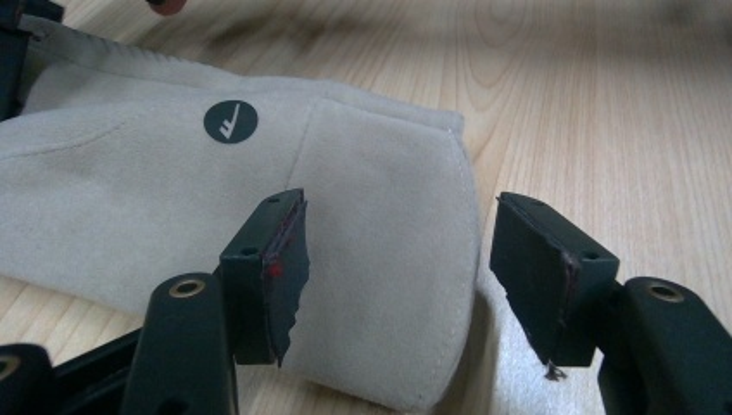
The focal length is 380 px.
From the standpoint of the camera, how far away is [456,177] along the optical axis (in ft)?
0.371

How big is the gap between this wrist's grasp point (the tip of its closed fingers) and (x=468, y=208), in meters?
0.022

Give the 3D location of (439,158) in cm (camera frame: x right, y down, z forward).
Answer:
(2.3, -1.5, 11.7)

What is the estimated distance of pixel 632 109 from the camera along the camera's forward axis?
15.6 centimetres

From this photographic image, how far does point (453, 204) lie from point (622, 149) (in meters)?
0.085

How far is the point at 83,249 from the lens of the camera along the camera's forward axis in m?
0.105

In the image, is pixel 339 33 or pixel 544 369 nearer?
pixel 544 369

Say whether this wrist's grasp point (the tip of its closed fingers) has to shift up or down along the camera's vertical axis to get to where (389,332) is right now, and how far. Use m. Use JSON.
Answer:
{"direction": "down", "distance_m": 0.023}

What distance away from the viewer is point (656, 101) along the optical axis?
0.159 m

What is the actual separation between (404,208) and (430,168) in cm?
1.6

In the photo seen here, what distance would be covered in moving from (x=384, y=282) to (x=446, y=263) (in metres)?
0.017

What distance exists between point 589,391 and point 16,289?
160 millimetres

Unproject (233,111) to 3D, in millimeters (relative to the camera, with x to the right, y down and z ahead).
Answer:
(-42, -31, 119)

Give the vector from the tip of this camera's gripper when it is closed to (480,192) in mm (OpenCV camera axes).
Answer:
(30, -13, 15)

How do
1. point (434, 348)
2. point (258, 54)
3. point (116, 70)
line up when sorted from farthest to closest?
point (258, 54) → point (116, 70) → point (434, 348)

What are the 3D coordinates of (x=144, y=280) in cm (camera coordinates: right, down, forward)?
(-6.1, 2.0, 10.2)

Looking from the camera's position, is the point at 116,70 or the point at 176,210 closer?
the point at 176,210

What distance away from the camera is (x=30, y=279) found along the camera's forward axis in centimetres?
10.3

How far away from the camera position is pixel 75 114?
4.64 inches

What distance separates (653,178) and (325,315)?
12.9cm

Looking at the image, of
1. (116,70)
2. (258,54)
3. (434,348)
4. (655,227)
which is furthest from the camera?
(258,54)

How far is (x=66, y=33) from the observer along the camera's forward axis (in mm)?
144

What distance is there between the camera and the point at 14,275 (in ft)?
0.338

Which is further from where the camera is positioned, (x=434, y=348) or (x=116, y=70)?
(x=116, y=70)

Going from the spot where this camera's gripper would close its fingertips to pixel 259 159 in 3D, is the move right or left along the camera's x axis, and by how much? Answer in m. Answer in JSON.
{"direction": "left", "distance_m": 0.042}

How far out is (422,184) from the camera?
0.366 ft

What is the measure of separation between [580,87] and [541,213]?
11.3cm
